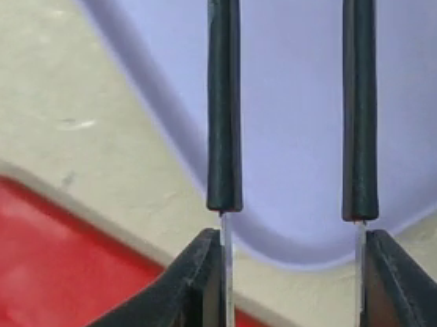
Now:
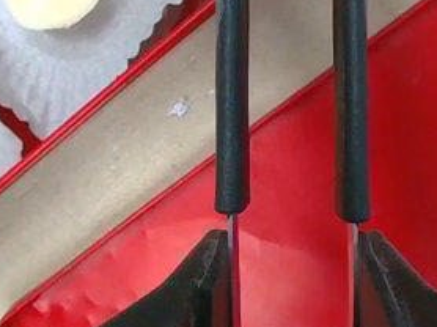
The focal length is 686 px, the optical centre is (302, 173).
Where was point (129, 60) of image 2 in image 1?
out of view
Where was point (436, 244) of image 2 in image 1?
out of view
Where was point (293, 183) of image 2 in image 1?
out of view
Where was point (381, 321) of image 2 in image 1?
on the gripper
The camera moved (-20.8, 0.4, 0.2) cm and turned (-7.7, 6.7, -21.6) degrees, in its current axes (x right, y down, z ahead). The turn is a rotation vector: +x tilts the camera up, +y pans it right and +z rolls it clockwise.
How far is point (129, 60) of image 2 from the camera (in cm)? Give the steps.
Same point in image 1: out of view, so can't triangulate
Depth ~ 21.7 cm
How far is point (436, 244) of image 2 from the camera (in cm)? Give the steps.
Same point in image 1: out of view, so can't triangulate
Depth ~ 25.6 cm
